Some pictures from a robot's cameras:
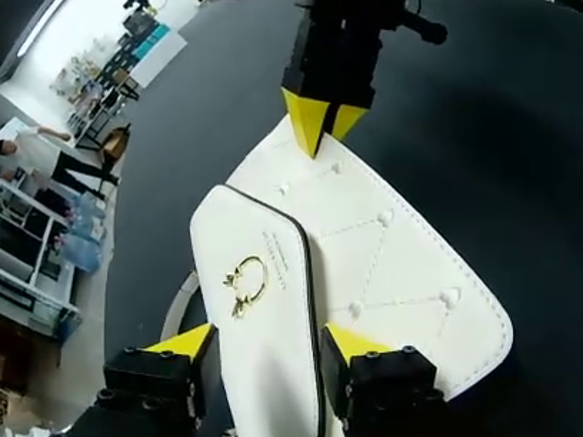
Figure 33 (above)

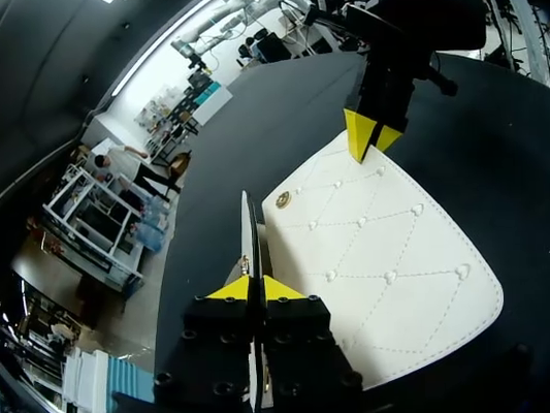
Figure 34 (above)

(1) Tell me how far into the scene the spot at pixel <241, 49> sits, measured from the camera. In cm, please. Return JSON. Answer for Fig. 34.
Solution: {"value_cm": 446.3}
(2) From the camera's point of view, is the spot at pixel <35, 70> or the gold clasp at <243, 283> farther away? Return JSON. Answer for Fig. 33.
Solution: {"value": "spot at pixel <35, 70>"}
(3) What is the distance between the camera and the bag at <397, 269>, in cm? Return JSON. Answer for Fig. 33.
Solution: {"value_cm": 12.1}
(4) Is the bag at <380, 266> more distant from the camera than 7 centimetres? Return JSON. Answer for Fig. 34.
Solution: {"value": true}
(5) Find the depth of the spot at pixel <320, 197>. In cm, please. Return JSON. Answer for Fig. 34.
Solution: {"value_cm": 17.7}
